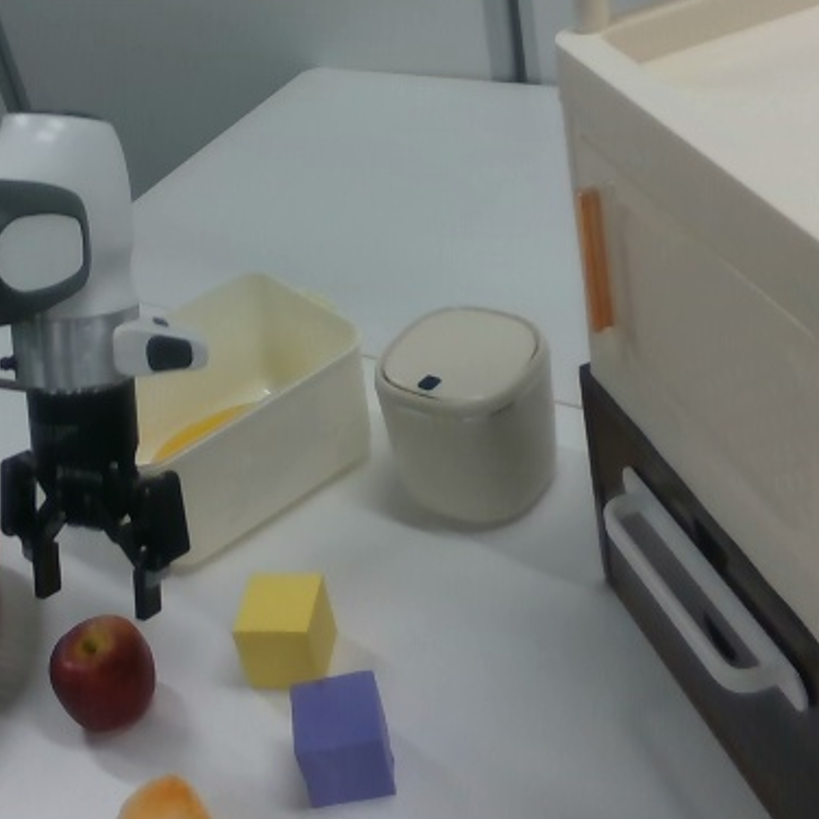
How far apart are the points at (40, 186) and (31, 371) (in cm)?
13.1
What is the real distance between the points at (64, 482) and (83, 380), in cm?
9.5
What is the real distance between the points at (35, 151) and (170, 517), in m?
0.26
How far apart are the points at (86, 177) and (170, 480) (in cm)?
21.2
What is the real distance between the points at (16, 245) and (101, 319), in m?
0.10
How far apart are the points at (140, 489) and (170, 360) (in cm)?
8.8
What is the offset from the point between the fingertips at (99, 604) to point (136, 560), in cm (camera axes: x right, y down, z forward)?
3.1, -3.9, -4.5
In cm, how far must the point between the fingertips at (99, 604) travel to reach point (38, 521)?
7.4
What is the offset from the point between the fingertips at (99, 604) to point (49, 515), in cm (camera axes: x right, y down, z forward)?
-3.3, -6.6, -1.5
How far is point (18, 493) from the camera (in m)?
0.95
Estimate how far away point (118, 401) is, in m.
0.89
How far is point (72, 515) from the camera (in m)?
0.93
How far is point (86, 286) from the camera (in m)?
0.86
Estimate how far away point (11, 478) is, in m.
0.95
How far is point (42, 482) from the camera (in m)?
0.94
